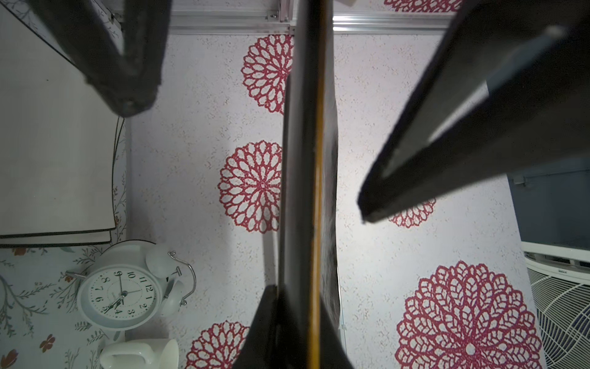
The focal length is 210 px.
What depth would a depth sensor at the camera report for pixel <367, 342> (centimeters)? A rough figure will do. Depth: 48 cm.
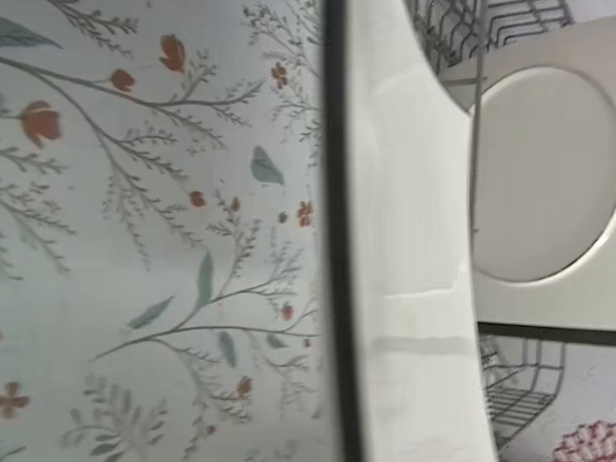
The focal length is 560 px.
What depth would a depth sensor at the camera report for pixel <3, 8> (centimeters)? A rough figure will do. Depth: 21 cm.
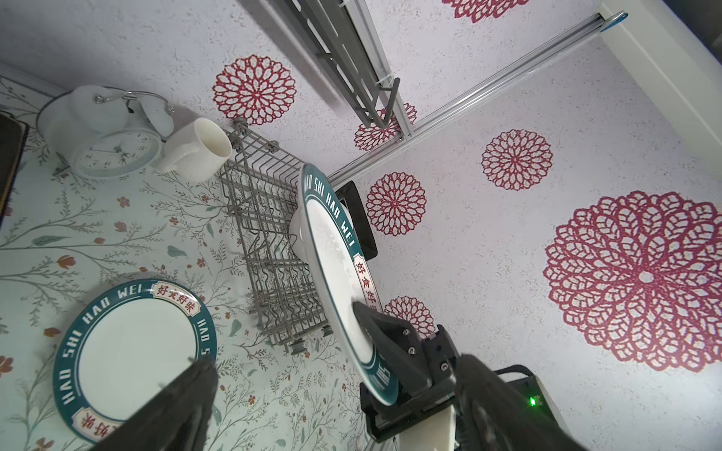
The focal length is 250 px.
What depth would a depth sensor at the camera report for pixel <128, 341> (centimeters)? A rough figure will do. Depth: 31 cm.
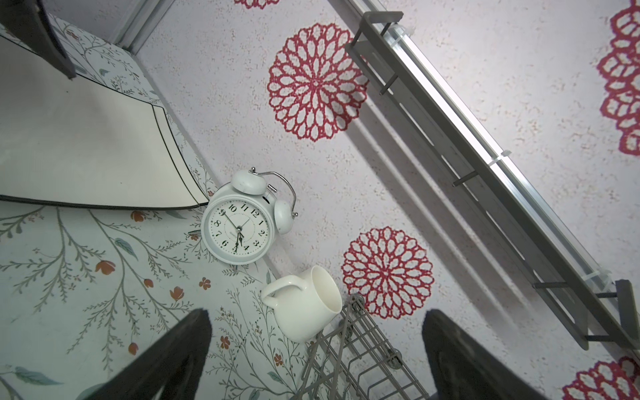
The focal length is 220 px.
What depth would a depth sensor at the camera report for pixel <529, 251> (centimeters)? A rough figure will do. Depth: 27 cm.
